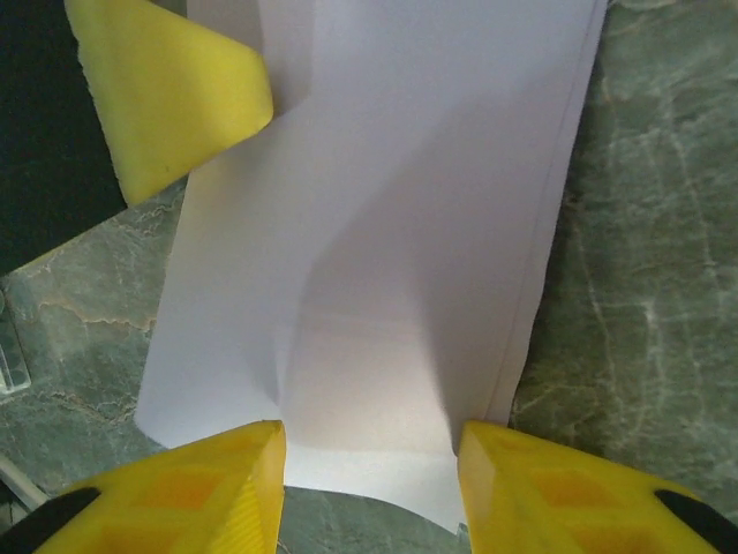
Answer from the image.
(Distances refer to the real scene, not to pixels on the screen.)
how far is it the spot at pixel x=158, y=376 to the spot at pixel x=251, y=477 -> roughly 9.6 cm
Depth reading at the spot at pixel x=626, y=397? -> roughly 7.6 cm
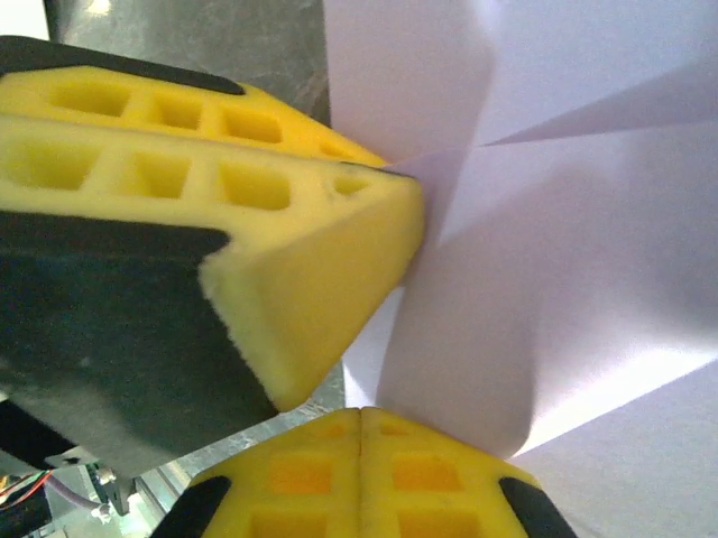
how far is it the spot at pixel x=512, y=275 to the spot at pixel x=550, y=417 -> roughly 2.4 cm
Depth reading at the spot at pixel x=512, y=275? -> roughly 7.0 cm
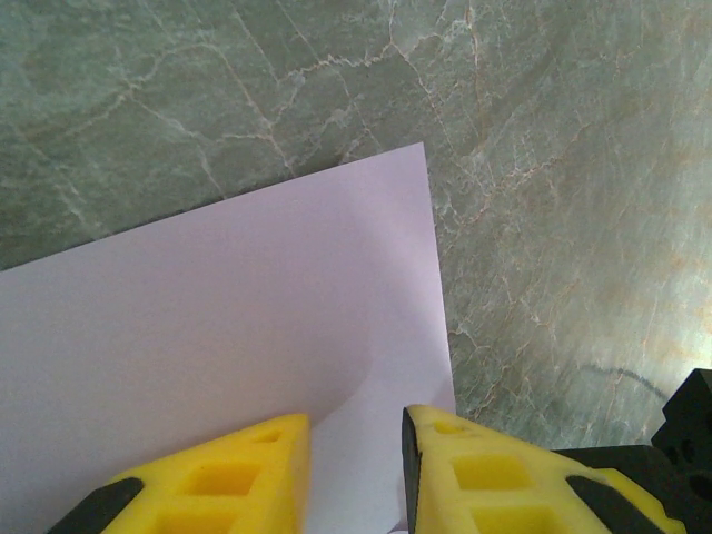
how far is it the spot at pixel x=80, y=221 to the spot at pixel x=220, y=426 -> roughly 4.4 cm
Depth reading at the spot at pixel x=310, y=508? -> roughly 10.0 cm
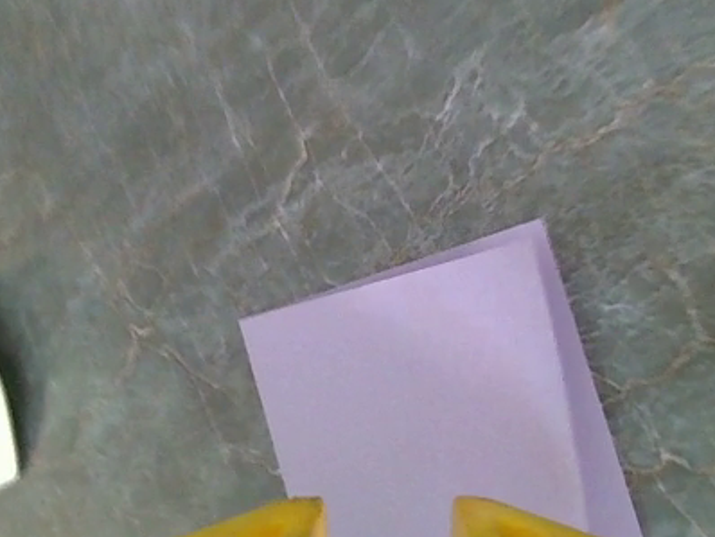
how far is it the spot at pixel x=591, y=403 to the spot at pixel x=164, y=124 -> roughly 14.1 cm
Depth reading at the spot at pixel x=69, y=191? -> roughly 25.0 cm
